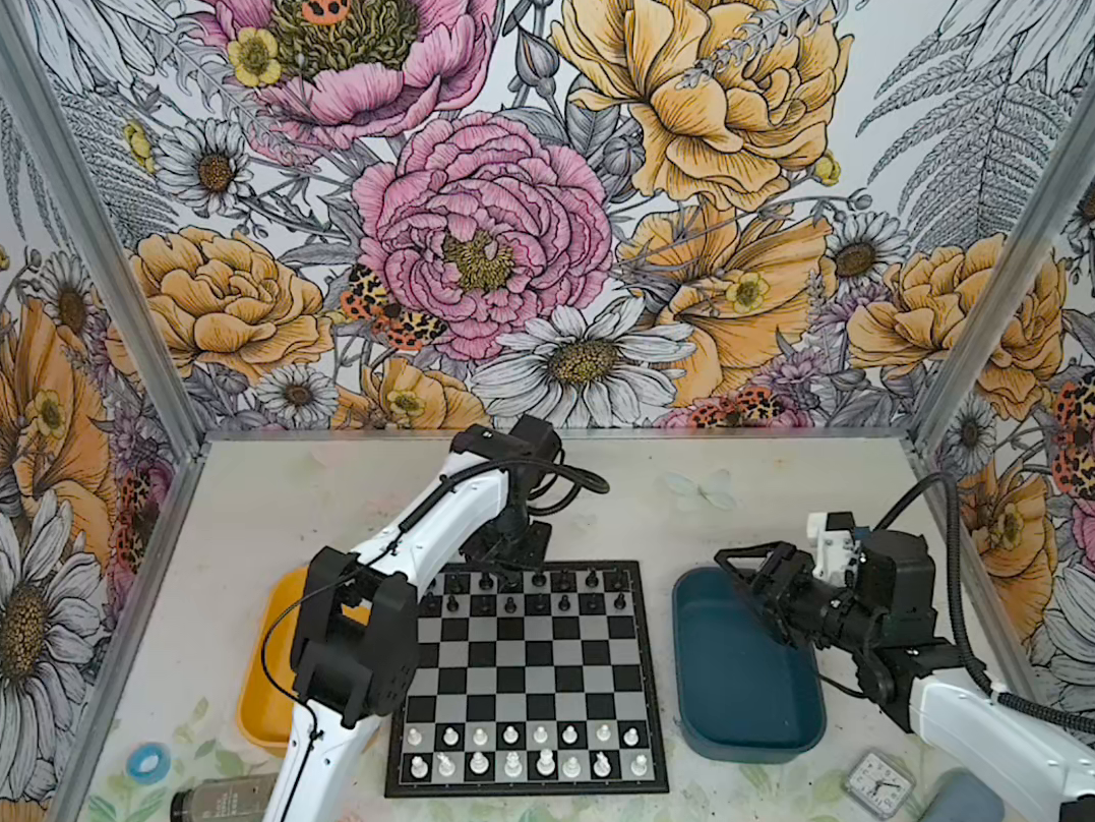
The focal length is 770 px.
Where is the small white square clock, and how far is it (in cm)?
(876, 782), 86.3 cm
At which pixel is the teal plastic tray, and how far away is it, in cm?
(749, 692), 93.0 cm
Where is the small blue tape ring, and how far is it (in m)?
(148, 763), 0.890 m
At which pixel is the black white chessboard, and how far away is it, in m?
(523, 678), 0.947 m
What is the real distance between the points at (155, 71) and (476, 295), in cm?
44.8
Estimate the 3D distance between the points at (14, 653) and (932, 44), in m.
1.21
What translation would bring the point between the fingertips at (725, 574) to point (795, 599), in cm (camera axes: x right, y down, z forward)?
4.7, 1.8, -9.2
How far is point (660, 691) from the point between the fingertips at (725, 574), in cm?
18.0
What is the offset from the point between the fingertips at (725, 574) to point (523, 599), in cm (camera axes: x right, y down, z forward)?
-22.9, 4.6, 14.6
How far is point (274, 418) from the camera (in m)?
1.26
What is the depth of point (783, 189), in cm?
97.1
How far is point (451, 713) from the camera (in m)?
0.92
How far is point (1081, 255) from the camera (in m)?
0.94
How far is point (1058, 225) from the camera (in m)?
0.97
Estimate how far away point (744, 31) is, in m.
0.84
